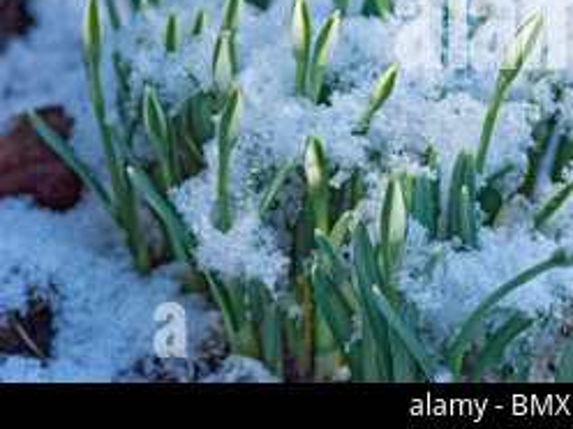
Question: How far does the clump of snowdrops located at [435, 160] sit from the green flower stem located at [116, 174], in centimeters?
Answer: Approximately 9.3 cm.

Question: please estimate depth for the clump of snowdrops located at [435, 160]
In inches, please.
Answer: Somewhere near 15.5 in.

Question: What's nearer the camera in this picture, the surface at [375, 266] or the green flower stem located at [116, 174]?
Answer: Pretty sure it's the surface at [375, 266].

